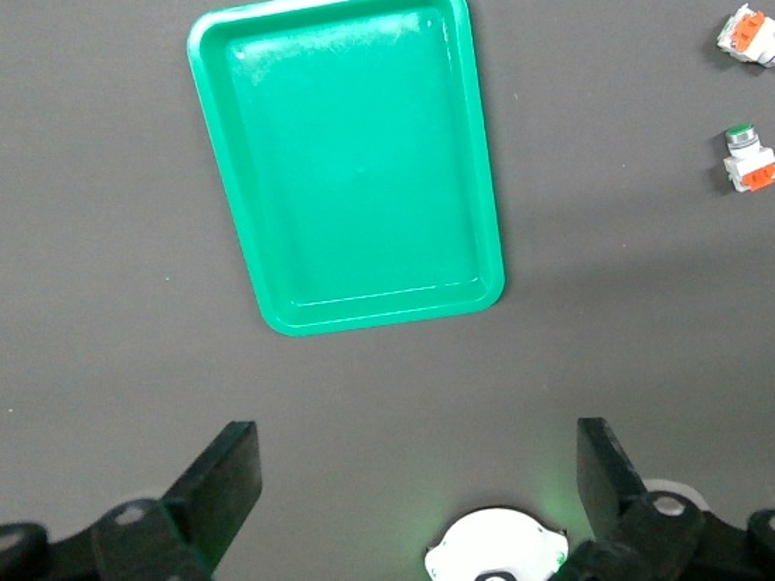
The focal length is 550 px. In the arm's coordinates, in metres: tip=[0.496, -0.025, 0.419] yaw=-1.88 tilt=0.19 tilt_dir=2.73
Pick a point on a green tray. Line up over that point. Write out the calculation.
Green tray: pixel (342, 101)
Spot straight below the gripper: (452, 197)
Error right in the picture ~ -0.106 m
Error up in the picture ~ 0.098 m
Picture right, in the arm's axes = (cos(yaw), sin(yaw)) = (cos(-1.88), sin(-1.88)) = (-0.304, -0.953)
Picture up, in the arm's axes = (-sin(yaw), cos(yaw)) = (0.953, -0.304)
Move = error right * picture right + error up * picture up = -0.106 * (-0.304, -0.953) + 0.098 * (0.953, -0.304) = (0.126, 0.071) m
Goal = tip + move = (0.496, -0.025) + (0.126, 0.071) = (0.622, 0.046) m
Distance to move = sqrt(0.126**2 + 0.071**2) = 0.145 m
Already lined up (within 0.02 m)? 0.145 >= 0.02, so no
